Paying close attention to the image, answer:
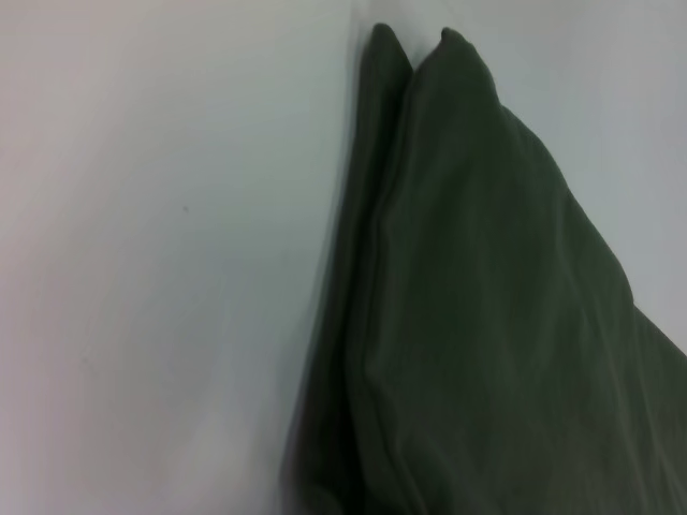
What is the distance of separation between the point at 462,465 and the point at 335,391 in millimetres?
51

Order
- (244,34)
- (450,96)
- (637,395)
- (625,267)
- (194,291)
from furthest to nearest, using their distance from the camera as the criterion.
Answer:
1. (625,267)
2. (637,395)
3. (450,96)
4. (244,34)
5. (194,291)

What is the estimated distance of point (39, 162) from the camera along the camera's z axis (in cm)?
14.0

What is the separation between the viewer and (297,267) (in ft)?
0.650

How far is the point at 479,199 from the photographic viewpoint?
0.803 feet

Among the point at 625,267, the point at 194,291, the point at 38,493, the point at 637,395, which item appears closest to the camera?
the point at 38,493

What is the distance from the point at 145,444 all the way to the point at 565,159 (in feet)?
1.101

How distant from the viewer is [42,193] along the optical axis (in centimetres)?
13.9

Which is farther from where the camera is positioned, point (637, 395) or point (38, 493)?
point (637, 395)

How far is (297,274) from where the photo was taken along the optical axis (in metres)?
0.198

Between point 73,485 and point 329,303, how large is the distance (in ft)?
0.304

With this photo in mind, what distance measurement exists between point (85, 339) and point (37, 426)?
0.020 m

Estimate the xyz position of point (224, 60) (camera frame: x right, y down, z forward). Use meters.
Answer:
(-0.032, -0.058, 0.188)

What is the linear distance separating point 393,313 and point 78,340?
3.78 inches

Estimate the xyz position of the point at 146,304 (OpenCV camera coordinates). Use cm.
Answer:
(-4.5, 1.0, 15.5)

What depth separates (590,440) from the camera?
10.96 inches

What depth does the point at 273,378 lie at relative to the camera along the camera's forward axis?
183 millimetres

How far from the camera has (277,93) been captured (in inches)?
8.01

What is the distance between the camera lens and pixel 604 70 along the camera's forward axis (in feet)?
1.678

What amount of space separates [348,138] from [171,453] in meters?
0.123

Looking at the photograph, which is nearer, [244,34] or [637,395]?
[244,34]

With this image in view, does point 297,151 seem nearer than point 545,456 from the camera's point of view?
Yes

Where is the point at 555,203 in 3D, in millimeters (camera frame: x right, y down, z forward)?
(95, -26, 285)
